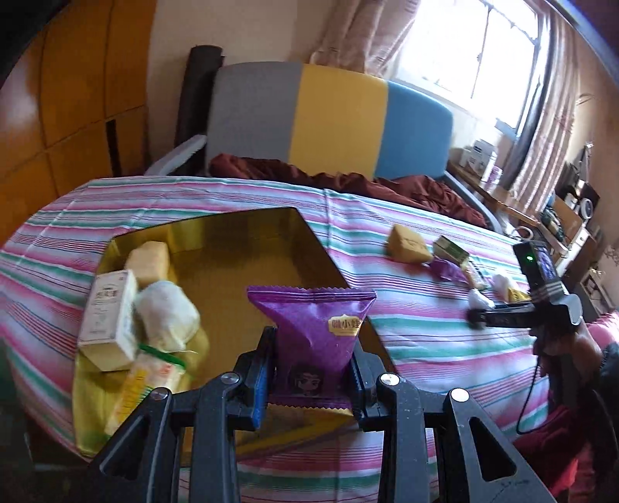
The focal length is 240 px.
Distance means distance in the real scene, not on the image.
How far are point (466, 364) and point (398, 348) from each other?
4.13 inches

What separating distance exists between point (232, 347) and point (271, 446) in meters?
0.10

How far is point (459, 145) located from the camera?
1.13m

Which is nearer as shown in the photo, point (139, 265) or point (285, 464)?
point (285, 464)

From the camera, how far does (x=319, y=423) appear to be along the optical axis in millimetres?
178

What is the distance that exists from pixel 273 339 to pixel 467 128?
166.8cm

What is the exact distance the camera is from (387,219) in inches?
18.07

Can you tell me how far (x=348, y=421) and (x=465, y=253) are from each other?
335mm

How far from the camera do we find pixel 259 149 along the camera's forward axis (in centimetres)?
89.6

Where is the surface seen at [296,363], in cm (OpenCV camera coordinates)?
(-0.5, 3.7, 8.8)

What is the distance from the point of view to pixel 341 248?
366 mm

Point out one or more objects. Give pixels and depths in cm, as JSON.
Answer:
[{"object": "yellow sponge", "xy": [149, 261], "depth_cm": 24.3}, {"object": "white carton", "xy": [108, 313], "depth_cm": 16.3}, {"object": "purple snack packet", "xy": [315, 329], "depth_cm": 8.7}, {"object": "cracker pack", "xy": [149, 380], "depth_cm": 15.5}, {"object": "gold-lined box", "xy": [247, 247], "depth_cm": 33.0}]

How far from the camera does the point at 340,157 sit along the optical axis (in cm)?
92.2

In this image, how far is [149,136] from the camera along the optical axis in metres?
1.00

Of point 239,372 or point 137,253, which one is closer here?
point 239,372

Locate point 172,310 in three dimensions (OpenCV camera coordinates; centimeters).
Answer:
(-12.6, 3.8, 19.3)

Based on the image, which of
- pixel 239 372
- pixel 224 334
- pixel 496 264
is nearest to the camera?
pixel 239 372

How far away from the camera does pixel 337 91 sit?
77.3cm
